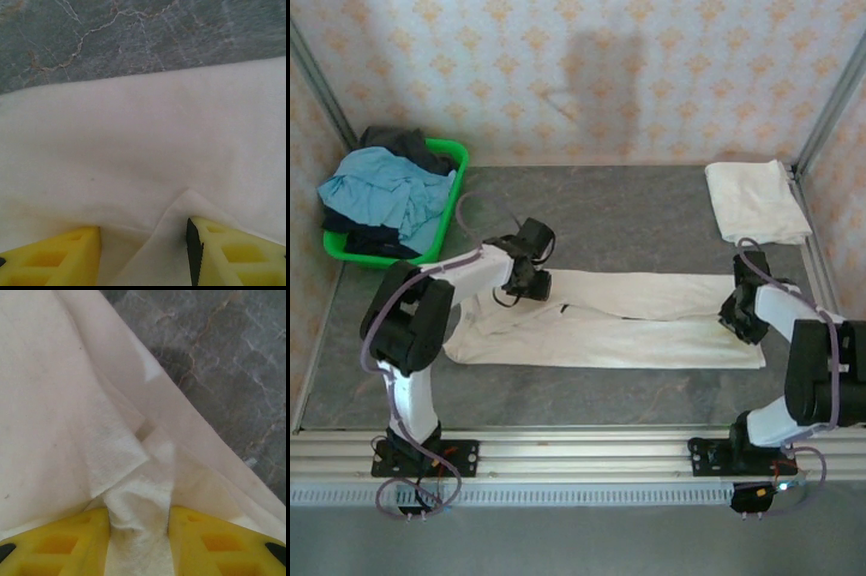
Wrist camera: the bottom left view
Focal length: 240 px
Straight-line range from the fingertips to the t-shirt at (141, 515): 0.008 metres.
